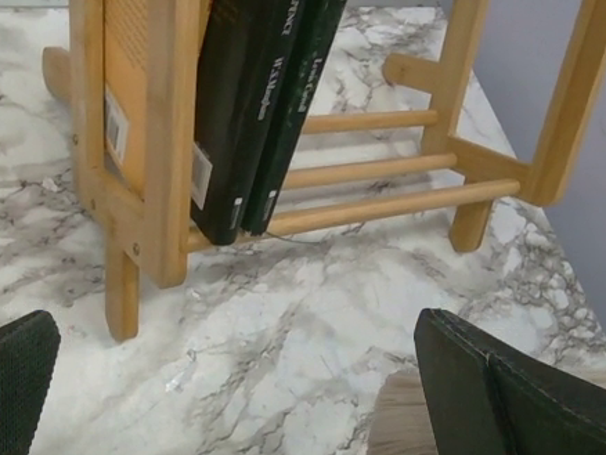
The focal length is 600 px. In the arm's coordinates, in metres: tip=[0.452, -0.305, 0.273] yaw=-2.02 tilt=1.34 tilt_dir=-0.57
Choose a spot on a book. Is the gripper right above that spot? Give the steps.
Book: pixel (325, 13)
Going straight down, the gripper lands at: (49, 443)
Gap right in the image ≈ 0.055 m
Gap up in the image ≈ 0.158 m
Image right, in the arm's axes = (cos(yaw), sin(yaw)) = (cos(-2.02), sin(-2.02)) = (-0.434, -0.901)
Image up, in the arm's axes = (-sin(yaw), cos(yaw)) = (0.901, -0.434)
Move = gap right × image right + gap up × image up = 0.055 × (-0.434, -0.901) + 0.158 × (0.901, -0.434) = (0.118, -0.118) m
New position = tip + move = (0.452, -0.305) + (0.118, -0.118) = (0.570, -0.423) m
Distance to move = √(0.118² + (-0.118)²) = 0.167 m
Lined up (within 0.02 m)? 0.167 ≥ 0.02, so no
